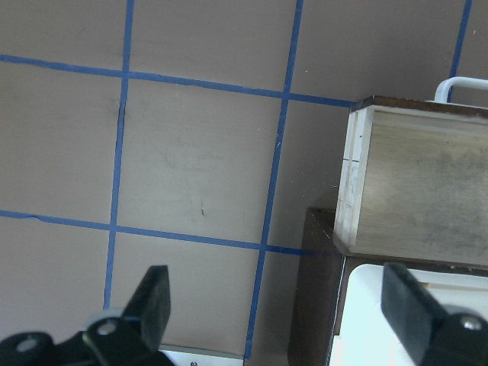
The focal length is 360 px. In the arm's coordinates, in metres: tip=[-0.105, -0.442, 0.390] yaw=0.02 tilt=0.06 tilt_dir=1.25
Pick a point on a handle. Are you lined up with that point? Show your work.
Handle: at (463, 81)
Spot straight below the gripper: (258, 169)
Error right in the image: about 0.214 m
Error up in the image: about 0.107 m
Image right, in the arm's axes = (cos(yaw), sin(yaw)) = (cos(0.02), sin(0.02)) = (1.000, 0.020)
Image up, in the arm's axes = (-sin(yaw), cos(yaw)) = (-0.020, 1.000)
Move = error right * image right + error up * image up = 0.214 * (1.000, 0.020) + 0.107 * (-0.020, 1.000) = (0.212, 0.111) m
Target = tip + move = (-0.105, -0.442) + (0.212, 0.111) = (0.107, -0.331) m
Distance to move = sqrt(0.212^2 + 0.111^2) = 0.239 m
Lined up (within 0.02 m)? 0.239 >= 0.02, so no
